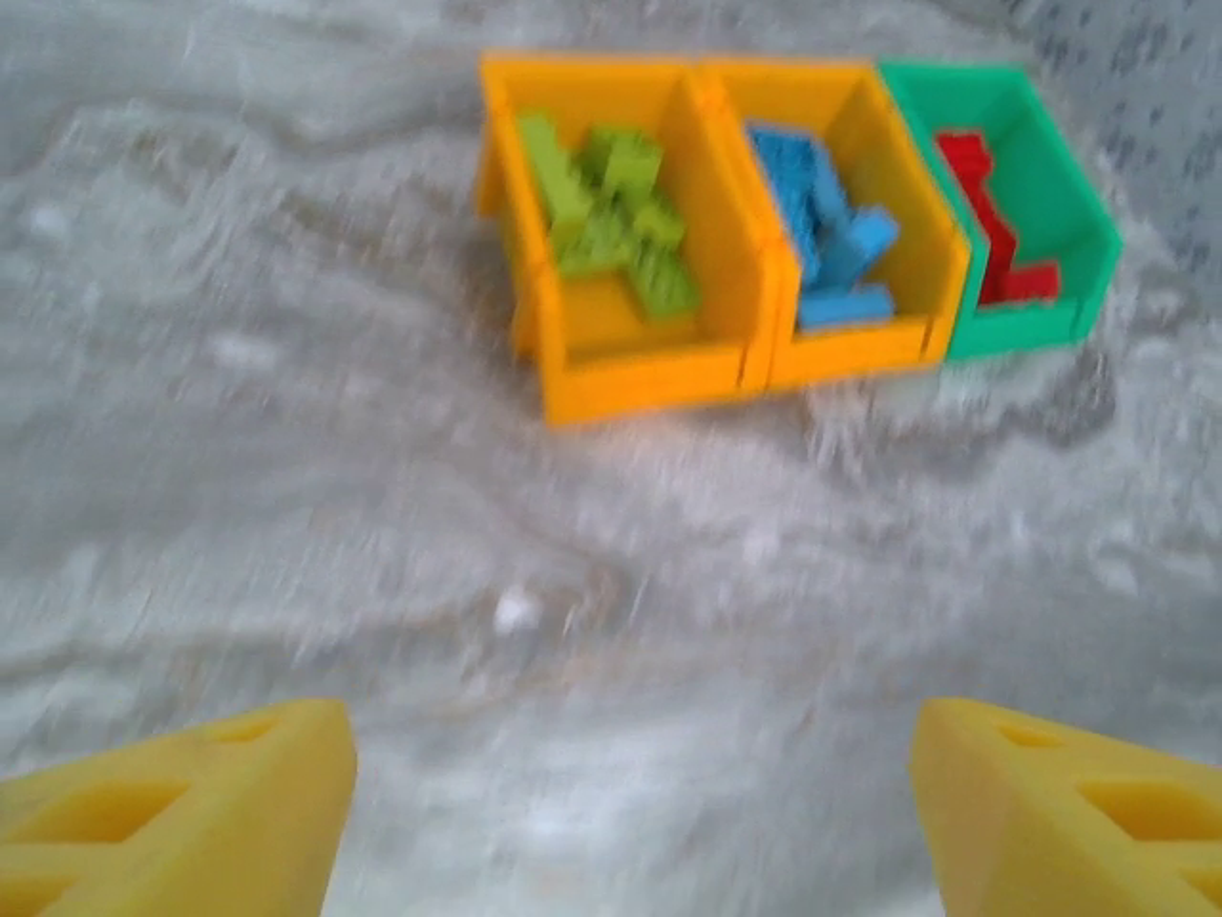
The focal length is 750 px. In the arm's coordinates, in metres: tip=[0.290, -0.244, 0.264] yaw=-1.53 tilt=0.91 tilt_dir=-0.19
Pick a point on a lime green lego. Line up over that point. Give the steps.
Lime green lego: pixel (558, 176)
Where the gripper would land: (465, 787)
Gap right in the picture ≈ 0.015 m
Gap up in the picture ≈ 0.278 m
Picture right, in the arm's axes = (cos(yaw), sin(yaw)) = (cos(-1.53), sin(-1.53)) = (0.041, -0.999)
Picture up, in the arm's axes = (-sin(yaw), cos(yaw)) = (0.999, 0.041)
Move = gap right × picture right + gap up × picture up = 0.015 × (0.041, -0.999) + 0.278 × (0.999, 0.041) = (0.278, -0.004) m
Goal = tip + move = (0.290, -0.244) + (0.278, -0.004) = (0.568, -0.248) m
Length of the move = √(0.278² + (-0.004)²) = 0.278 m
Lined up to begin with (within 0.02 m)? 0.278 ≥ 0.02, so no
